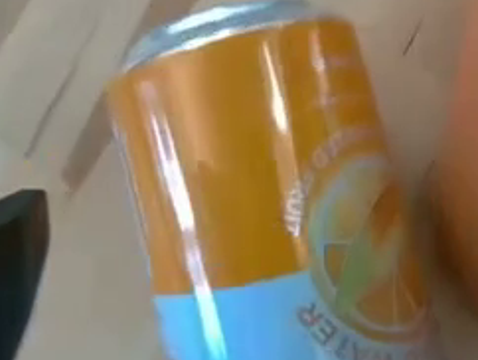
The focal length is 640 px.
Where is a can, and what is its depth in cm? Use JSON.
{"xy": [295, 313], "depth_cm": 12.5}
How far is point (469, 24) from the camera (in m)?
0.195
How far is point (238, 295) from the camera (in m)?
0.127
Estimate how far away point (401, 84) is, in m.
0.200
